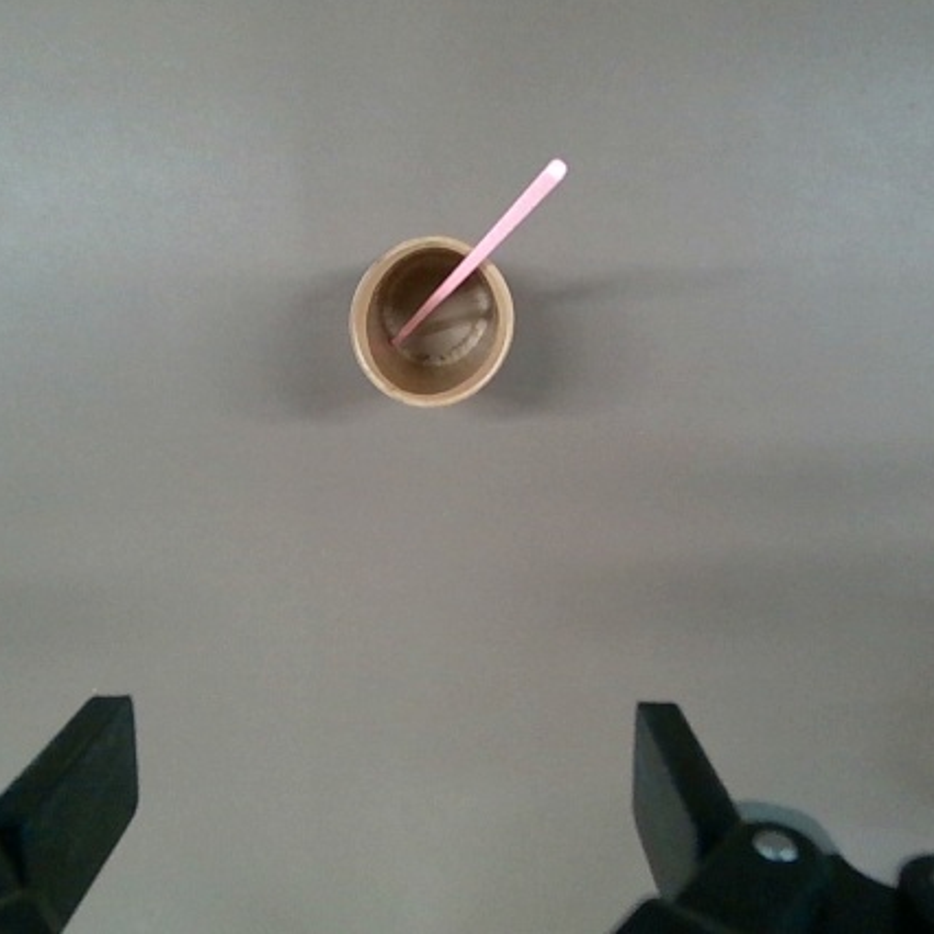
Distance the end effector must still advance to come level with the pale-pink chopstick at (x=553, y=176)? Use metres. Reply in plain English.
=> Ignoring sideways offset, the pale-pink chopstick at (x=553, y=176) is ahead of the fingertips along the gripper's pointing direction by 0.166m.
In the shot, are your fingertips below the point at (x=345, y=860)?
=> No.
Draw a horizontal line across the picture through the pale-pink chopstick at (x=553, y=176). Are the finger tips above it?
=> No.
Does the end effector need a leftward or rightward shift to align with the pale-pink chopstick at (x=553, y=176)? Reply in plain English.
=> In the photo, the pale-pink chopstick at (x=553, y=176) is found to the right of the gripper.
